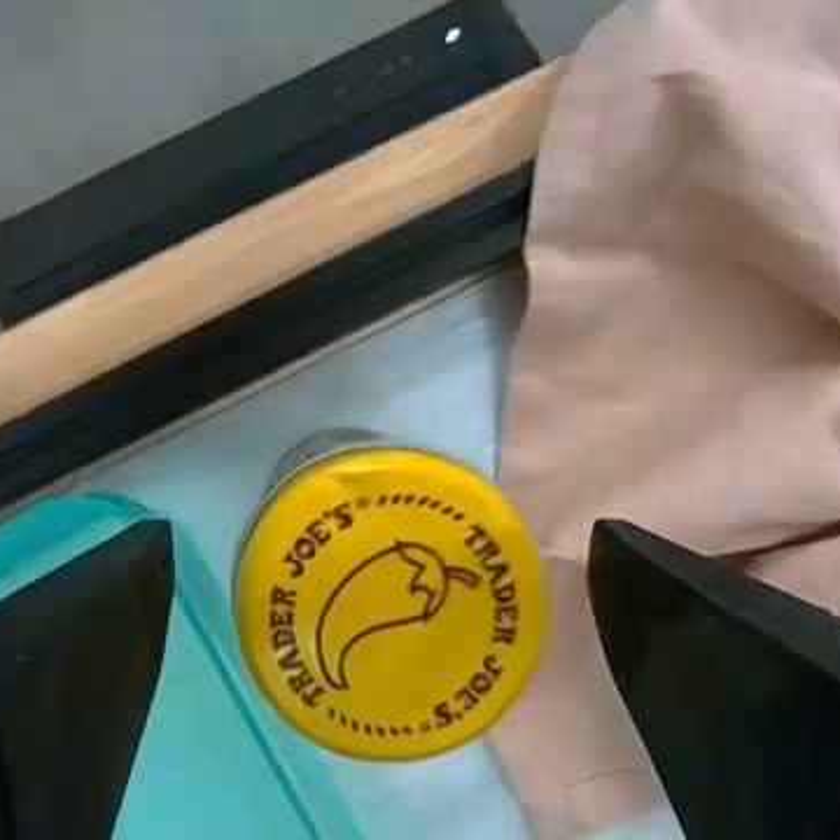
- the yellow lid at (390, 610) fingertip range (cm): 0.7
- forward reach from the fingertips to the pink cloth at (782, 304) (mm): 101
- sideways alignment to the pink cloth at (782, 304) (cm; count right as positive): 11.2
